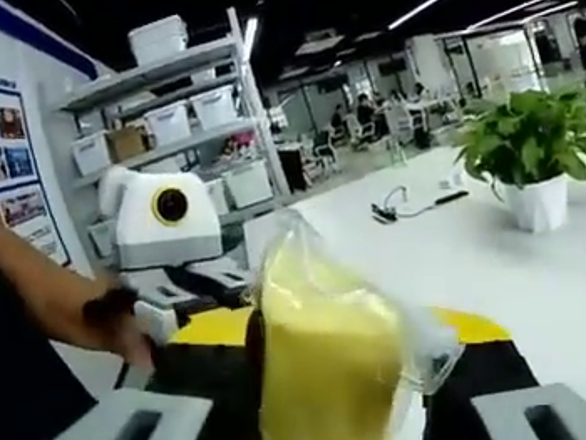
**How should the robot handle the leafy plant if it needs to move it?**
Grip it gently by the pot and keep it upright, so the leaves aren't damaged.

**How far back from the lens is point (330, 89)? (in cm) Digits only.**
540

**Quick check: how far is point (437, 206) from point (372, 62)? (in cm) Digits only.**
496

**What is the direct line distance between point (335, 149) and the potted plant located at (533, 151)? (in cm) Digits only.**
516

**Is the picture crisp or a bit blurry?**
The picture is a bit blurry, with soft detail throughout.

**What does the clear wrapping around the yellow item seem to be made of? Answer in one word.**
Plastic

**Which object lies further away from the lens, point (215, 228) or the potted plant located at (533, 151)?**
potted plant located at (533, 151)

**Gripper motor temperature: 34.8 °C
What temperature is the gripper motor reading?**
The gripper motor is reading 34.8 °C.

